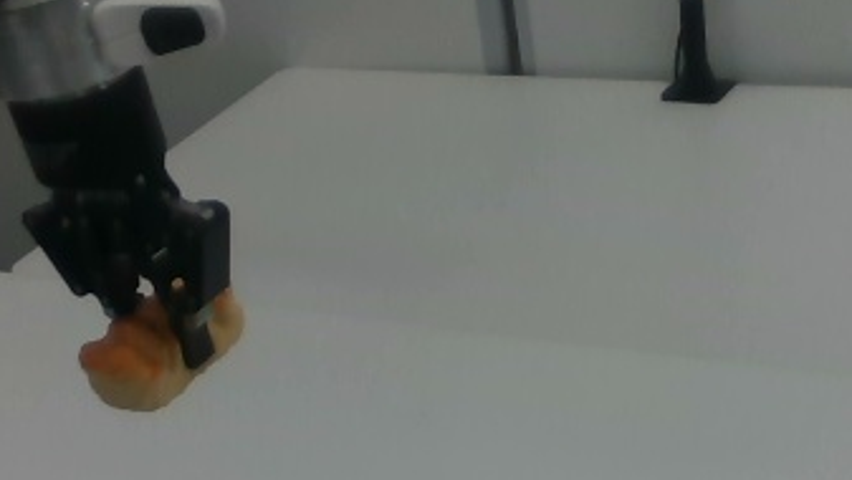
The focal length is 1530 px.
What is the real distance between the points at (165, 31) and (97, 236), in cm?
13.3
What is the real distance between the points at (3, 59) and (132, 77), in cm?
7.4
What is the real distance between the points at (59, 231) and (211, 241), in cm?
11.2
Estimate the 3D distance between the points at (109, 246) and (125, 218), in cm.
3.3
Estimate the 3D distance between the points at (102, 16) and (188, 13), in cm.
4.5
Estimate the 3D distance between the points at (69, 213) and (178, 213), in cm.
7.7
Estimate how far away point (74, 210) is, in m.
0.875
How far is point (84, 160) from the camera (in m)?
0.818
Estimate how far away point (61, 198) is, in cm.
87.5
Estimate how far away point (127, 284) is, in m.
0.915
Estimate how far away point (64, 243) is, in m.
0.904
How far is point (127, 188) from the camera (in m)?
0.843
